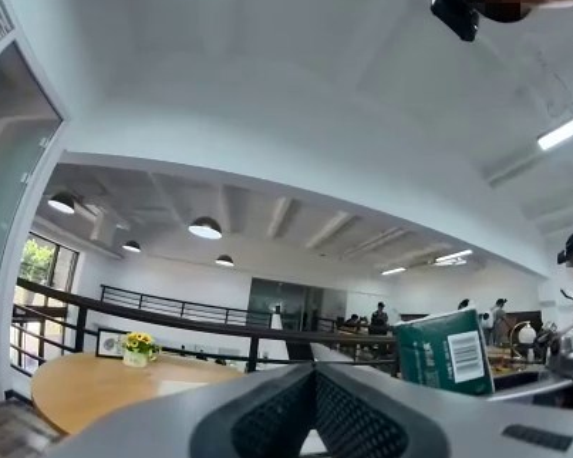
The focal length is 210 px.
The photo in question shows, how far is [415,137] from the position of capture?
89.97 inches

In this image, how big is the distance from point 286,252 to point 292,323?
2.172 meters

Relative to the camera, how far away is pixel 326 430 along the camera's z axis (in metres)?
0.071

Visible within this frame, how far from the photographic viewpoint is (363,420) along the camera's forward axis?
0.056 meters

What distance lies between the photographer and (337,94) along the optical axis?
85.57 inches

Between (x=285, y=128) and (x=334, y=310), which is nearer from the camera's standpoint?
(x=285, y=128)

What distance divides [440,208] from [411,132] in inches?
39.68

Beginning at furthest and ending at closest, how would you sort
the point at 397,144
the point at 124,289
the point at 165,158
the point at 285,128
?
the point at 124,289, the point at 397,144, the point at 285,128, the point at 165,158

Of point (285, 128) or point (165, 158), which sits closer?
point (165, 158)

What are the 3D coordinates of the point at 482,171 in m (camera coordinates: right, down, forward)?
(2.981, -1.014, 2.541)

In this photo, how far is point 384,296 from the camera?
6417mm

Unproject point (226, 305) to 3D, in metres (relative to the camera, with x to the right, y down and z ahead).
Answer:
(-1.722, 2.112, 5.734)

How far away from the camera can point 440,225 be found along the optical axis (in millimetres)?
1875

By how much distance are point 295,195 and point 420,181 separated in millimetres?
1393

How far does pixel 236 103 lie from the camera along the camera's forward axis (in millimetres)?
1840

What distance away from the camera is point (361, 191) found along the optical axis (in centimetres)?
176.9

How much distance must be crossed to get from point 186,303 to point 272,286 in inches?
97.93

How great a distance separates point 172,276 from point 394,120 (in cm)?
617.8

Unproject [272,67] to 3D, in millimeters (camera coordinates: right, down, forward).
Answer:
(-181, -1738, 2086)

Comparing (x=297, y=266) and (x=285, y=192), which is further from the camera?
(x=297, y=266)

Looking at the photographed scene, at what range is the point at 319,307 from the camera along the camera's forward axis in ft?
20.570

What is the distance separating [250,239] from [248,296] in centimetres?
166.8

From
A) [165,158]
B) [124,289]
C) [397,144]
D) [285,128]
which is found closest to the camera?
[165,158]
